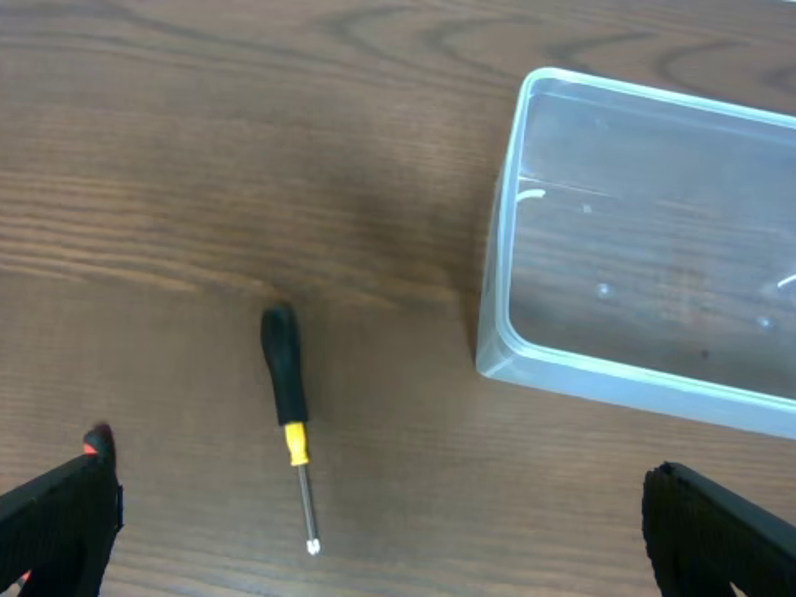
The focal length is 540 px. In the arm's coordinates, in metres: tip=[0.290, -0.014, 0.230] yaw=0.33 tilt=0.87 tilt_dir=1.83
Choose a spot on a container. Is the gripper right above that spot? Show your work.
Container: pixel (698, 279)
Where the gripper would land: (343, 518)
Gap right in the image ≈ 0.252 m
Gap up in the image ≈ 0.164 m
Image right, in the arm's axes = (cos(yaw), sin(yaw)) = (cos(0.33), sin(0.33)) = (0.946, 0.324)
Image up, in the arm's axes = (-sin(yaw), cos(yaw)) = (-0.324, 0.946)
Move = gap right × image right + gap up × image up = 0.252 × (0.946, 0.324) + 0.164 × (-0.324, 0.946) = (0.185, 0.237) m
Target = tip + move = (0.290, -0.014) + (0.185, 0.237) = (0.475, 0.223) m
Distance to move = √(0.185² + 0.237²) = 0.301 m
Lined up (within 0.02 m)? 0.301 ≥ 0.02, so no
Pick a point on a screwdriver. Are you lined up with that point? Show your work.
Screwdriver: pixel (277, 317)
Where the gripper would land: (343, 518)
Gap right in the image ≈ -0.047 m
Gap up in the image ≈ 0.119 m
Image right, in the arm's axes = (cos(yaw), sin(yaw)) = (cos(0.33), sin(0.33)) = (0.946, 0.324)
Image up, in the arm's axes = (-sin(yaw), cos(yaw)) = (-0.324, 0.946)
Move = gap right × image right + gap up × image up = -0.047 × (0.946, 0.324) + 0.119 × (-0.324, 0.946) = (-0.083, 0.097) m
Target = tip + move = (0.290, -0.014) + (-0.083, 0.097) = (0.207, 0.083) m
Distance to move = √((-0.083)² + 0.097²) = 0.128 m
Lined up (within 0.02 m)? 0.128 ≥ 0.02, so no
